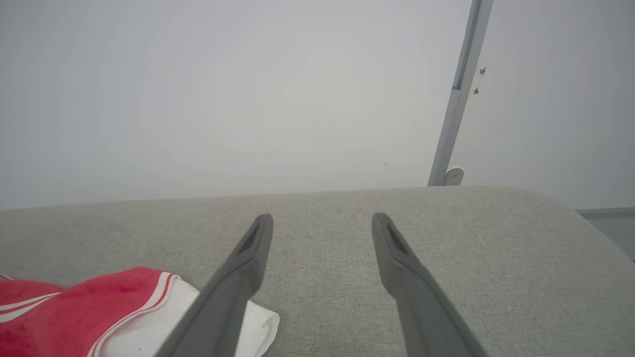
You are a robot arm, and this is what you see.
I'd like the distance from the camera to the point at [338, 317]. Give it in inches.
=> Around 8.4 in.
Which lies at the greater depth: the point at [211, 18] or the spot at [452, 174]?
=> The spot at [452, 174].
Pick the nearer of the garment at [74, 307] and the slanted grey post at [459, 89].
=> The garment.
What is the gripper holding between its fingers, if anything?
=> Nothing
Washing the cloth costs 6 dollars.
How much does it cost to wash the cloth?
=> 6 dollars
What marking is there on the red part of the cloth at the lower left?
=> The red part has white stripes on it.
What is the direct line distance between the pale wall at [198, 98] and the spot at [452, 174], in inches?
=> Around 23.1 in.
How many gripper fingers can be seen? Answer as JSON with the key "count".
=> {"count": 2}
